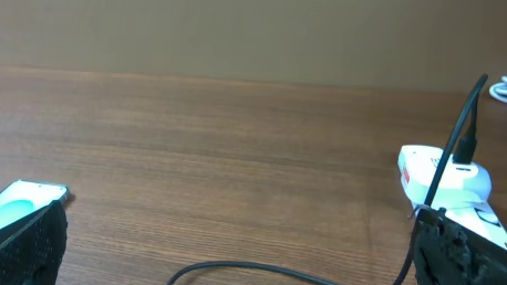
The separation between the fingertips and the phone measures 0.349m.
